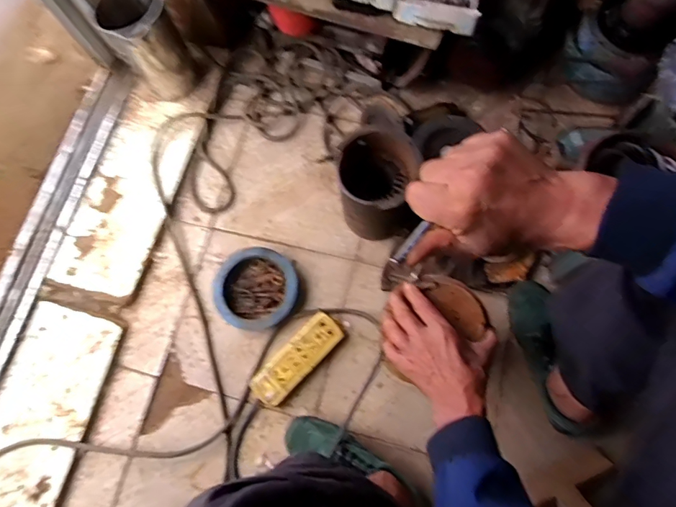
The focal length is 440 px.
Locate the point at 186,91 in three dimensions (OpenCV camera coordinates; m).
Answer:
(-0.349, -0.373, 1.016)

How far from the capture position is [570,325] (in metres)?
0.625

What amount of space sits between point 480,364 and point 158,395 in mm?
625

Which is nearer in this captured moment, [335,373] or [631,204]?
[631,204]

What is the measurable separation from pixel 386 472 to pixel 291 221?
50.6 cm

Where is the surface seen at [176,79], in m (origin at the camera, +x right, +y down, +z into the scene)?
(-0.361, -0.389, 0.991)

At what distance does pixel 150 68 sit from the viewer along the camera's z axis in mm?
941

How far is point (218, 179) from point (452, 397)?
686 mm

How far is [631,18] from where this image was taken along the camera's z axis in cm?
86.5

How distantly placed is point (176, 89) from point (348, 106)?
39.4 centimetres

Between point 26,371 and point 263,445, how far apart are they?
1.653 ft

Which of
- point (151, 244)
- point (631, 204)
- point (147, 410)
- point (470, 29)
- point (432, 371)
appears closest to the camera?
point (631, 204)

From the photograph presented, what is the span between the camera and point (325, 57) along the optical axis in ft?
3.334

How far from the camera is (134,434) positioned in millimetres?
831

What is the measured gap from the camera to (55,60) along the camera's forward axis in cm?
106.0

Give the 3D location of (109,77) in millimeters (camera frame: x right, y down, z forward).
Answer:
(-548, -421, 1059)

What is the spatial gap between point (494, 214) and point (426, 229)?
0.175 feet

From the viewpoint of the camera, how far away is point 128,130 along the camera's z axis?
1.016m

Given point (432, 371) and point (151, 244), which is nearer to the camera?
point (432, 371)

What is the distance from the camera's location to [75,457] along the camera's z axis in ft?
2.741

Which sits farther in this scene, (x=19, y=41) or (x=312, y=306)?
(x=19, y=41)

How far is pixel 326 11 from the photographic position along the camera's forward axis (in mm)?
789

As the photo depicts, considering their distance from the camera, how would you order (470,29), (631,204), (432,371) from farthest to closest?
(470,29) > (432,371) > (631,204)
